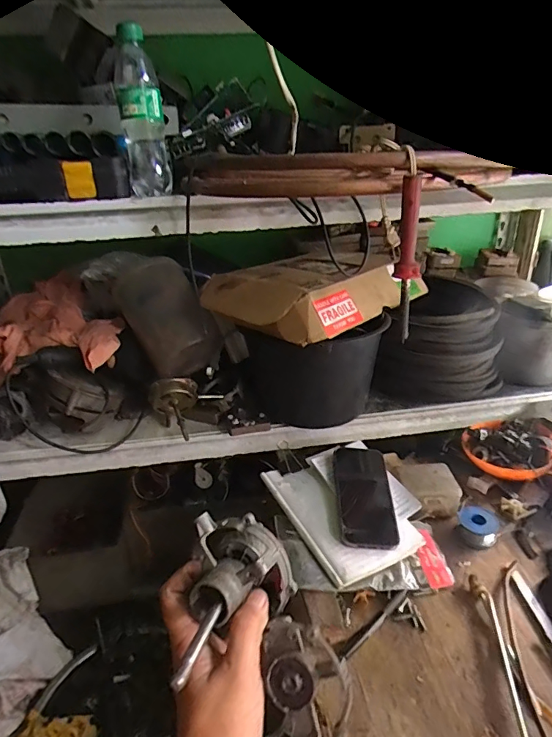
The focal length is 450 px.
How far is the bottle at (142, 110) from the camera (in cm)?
57.9
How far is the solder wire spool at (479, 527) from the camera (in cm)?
66.5
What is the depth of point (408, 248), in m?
0.492
